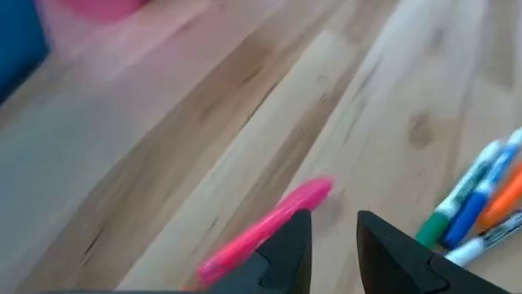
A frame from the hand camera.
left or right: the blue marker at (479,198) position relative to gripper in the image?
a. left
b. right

b

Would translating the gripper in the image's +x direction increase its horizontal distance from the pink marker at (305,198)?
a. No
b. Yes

b

